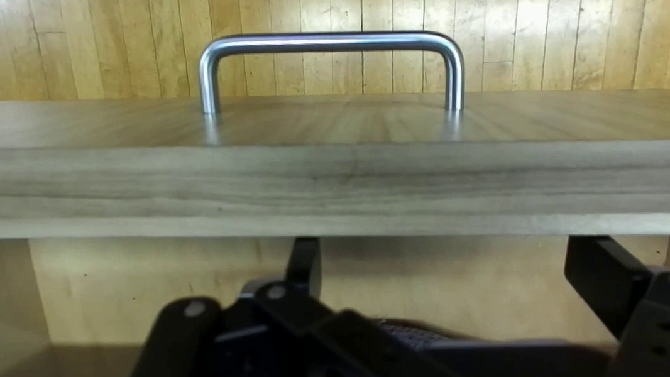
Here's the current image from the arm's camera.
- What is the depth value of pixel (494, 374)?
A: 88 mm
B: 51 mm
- A
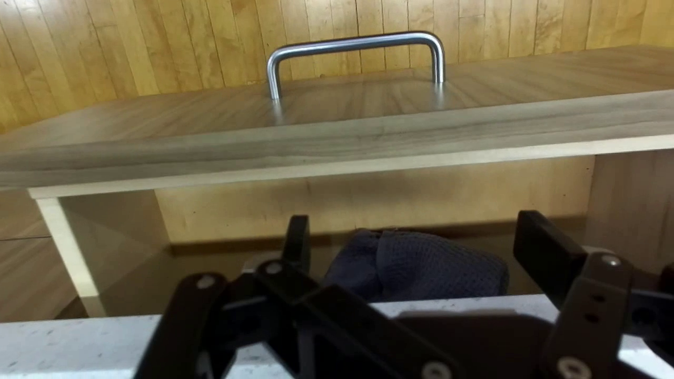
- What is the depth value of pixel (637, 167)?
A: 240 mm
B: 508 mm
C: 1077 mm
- A
